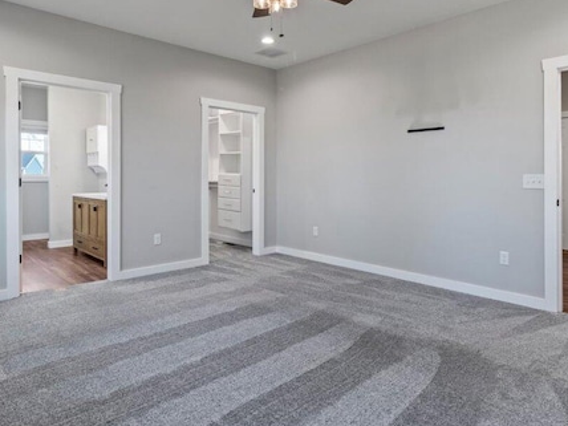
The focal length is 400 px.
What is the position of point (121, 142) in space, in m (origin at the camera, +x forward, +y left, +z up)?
(4.56, 1.80, 0.79)

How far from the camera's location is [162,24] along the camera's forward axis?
4.22 metres

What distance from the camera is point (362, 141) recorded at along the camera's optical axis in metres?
4.89

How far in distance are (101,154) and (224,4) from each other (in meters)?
4.14

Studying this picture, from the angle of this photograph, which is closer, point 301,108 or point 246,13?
point 246,13

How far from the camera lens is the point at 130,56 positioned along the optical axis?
15.0 ft

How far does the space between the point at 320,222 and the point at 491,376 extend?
336cm

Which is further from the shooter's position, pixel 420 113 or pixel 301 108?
pixel 301 108

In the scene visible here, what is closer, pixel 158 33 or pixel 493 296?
pixel 493 296

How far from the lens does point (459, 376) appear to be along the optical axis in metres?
2.31

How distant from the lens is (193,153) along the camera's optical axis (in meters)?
5.15

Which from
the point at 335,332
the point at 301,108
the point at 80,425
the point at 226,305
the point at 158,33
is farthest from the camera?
the point at 301,108

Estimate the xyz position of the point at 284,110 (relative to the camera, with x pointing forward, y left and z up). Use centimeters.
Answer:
(589, -2, 152)

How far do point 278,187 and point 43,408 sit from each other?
4319mm

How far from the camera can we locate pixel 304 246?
18.8 ft

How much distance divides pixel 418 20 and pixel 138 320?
3876 millimetres

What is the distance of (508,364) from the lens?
2.44 meters

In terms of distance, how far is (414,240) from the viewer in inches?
173

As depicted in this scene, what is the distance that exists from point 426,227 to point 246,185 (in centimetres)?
307

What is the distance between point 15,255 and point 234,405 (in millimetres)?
3000

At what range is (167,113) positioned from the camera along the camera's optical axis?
4.90 m

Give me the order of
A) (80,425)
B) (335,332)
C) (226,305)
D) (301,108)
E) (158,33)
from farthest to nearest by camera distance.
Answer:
(301,108) > (158,33) > (226,305) > (335,332) > (80,425)

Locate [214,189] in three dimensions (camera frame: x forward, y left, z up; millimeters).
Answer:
(7547, 1277, 459)
